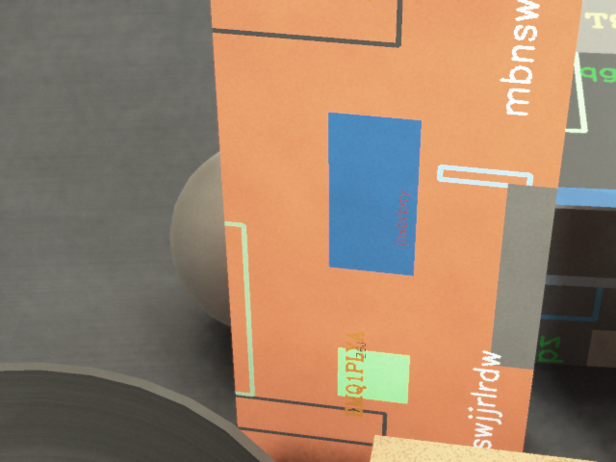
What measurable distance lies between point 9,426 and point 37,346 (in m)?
0.10

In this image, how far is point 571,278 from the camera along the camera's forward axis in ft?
1.42

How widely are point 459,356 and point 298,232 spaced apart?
59 millimetres

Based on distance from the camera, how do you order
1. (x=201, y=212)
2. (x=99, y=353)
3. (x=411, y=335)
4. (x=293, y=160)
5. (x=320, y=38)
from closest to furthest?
(x=320, y=38), (x=293, y=160), (x=411, y=335), (x=201, y=212), (x=99, y=353)

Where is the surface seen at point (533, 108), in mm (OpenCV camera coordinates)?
(53, -29, 317)

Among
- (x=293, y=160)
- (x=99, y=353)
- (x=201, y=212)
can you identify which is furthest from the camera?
(x=99, y=353)

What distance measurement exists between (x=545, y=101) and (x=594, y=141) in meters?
0.13

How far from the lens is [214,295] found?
0.44 m

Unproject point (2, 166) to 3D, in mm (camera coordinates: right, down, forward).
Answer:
(-126, -27, 551)

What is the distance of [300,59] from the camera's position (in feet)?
1.05

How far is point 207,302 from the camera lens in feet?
1.46

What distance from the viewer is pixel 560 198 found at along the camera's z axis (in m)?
0.42

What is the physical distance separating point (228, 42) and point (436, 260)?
8.1cm

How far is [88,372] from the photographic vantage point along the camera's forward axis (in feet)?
1.19

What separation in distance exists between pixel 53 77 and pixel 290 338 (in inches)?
10.60

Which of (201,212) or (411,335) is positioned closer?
(411,335)

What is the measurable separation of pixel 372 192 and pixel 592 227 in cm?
10.7

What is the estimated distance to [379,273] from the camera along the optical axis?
0.36 m

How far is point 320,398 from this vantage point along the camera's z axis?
0.39m

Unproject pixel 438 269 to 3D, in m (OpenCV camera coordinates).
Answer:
(0.034, 0.010, 0.353)

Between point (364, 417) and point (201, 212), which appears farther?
point (201, 212)

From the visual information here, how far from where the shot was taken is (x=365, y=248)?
35.3cm
